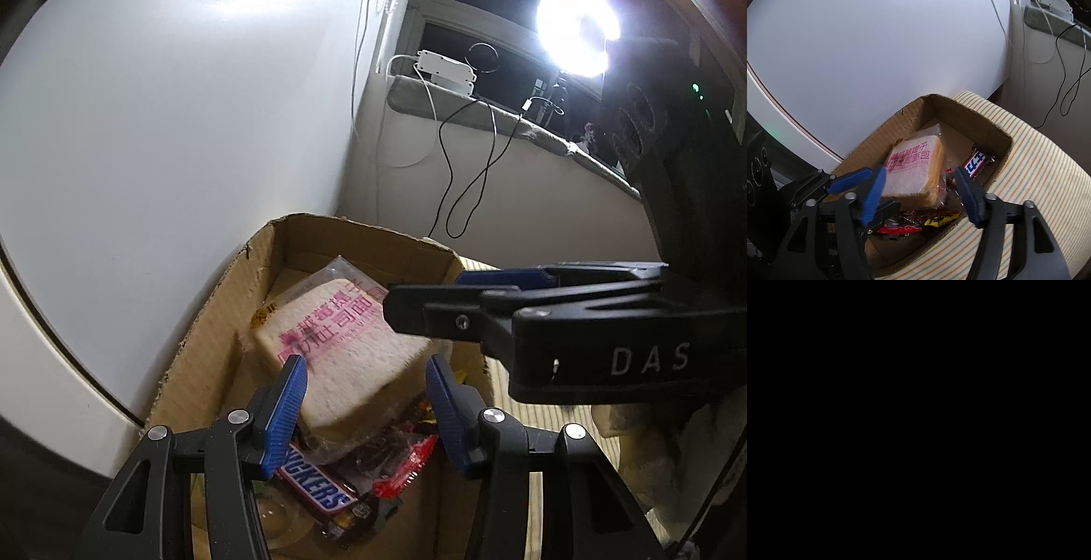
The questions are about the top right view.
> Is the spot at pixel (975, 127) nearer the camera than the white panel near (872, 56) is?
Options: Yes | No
No
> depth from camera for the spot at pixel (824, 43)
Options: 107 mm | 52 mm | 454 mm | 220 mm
107 mm
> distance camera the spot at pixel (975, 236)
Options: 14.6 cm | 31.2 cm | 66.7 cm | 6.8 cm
14.6 cm
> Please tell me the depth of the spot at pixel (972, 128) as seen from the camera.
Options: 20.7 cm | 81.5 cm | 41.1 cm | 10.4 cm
20.7 cm
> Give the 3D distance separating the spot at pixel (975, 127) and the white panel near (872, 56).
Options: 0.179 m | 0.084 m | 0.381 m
0.179 m
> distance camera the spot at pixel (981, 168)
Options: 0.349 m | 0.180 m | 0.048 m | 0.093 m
0.180 m
